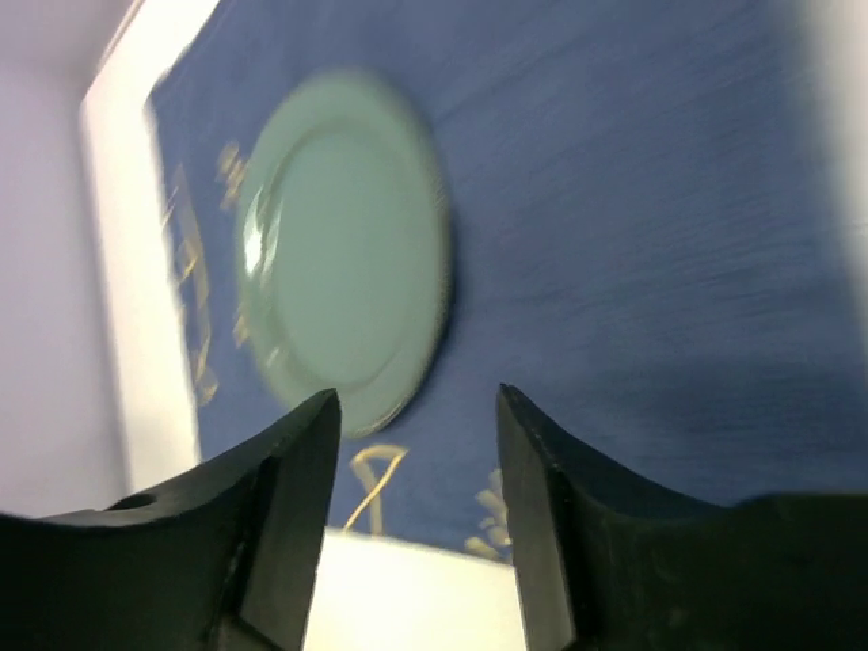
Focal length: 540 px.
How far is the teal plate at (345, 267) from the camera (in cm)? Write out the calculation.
True span ≈ 20.9 cm
Edges: (334, 72), (352, 435)
Span in the image = √((352 − 334)² + (435 − 72)²) = 363 px
Depth = focal length × true span ÷ span in the image = 540 × 20.9 ÷ 363 = 31.1 cm
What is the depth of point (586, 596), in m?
0.062
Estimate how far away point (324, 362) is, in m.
0.334
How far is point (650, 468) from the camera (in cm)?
19.8
